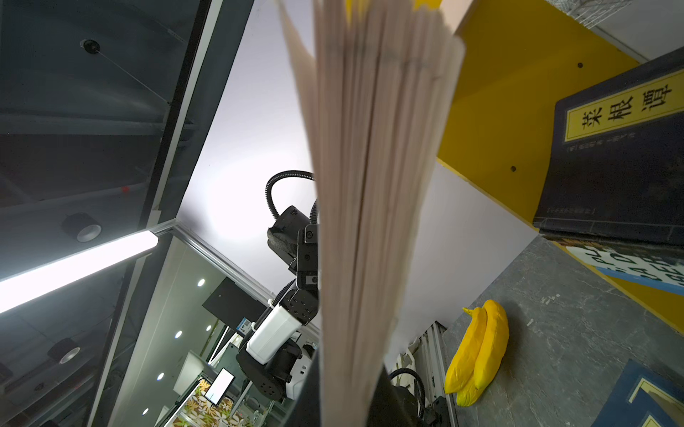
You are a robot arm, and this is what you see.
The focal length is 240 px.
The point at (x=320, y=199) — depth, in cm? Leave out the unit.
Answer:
6.6
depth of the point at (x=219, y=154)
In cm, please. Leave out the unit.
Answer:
78.4
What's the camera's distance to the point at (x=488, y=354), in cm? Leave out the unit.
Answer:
43.8
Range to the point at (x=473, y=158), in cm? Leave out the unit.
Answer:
27.0
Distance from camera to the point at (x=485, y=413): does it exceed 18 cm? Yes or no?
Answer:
Yes.
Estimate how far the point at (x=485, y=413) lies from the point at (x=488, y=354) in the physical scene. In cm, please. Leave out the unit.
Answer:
10.2
